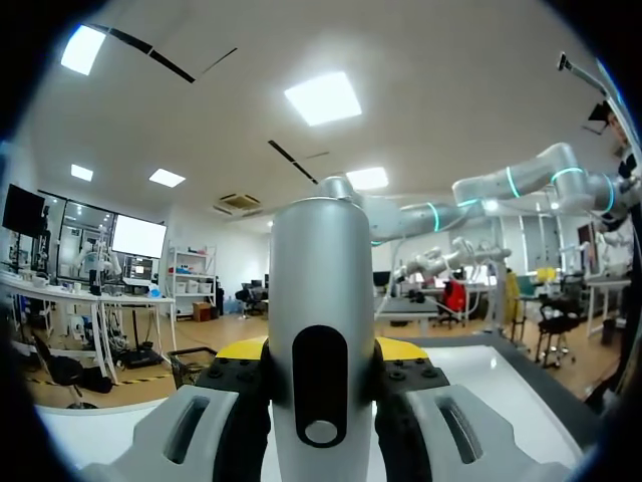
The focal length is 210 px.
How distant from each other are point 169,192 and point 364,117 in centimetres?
387.6

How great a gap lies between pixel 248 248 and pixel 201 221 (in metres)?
1.579

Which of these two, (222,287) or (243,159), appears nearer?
(243,159)

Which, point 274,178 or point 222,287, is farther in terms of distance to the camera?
point 222,287

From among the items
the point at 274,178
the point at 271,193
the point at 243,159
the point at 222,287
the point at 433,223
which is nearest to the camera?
the point at 433,223

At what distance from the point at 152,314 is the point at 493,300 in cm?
423.4

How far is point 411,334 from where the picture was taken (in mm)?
3168

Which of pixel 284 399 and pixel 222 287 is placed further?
pixel 222 287

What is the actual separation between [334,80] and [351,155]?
1.346m

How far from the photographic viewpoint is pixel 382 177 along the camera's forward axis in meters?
3.257

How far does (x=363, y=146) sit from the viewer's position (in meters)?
2.498

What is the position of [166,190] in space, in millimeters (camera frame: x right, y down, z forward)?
(-3194, -1163, 3239)

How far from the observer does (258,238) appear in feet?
19.630

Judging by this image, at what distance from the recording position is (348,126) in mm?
2116

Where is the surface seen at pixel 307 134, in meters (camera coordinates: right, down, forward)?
(-0.222, -1.359, 2.259)

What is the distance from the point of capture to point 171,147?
207.7 cm

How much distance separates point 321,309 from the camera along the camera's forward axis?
3.08 inches

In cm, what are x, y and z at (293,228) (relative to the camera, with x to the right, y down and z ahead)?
(-1.4, -0.8, 8.9)

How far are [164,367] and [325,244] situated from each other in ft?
7.997

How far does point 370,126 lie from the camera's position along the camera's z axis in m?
2.096

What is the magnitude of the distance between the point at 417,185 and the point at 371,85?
232.6 centimetres

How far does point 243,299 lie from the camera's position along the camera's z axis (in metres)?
4.741

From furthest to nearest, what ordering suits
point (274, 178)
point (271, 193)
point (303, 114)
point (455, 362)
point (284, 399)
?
point (271, 193), point (274, 178), point (303, 114), point (455, 362), point (284, 399)
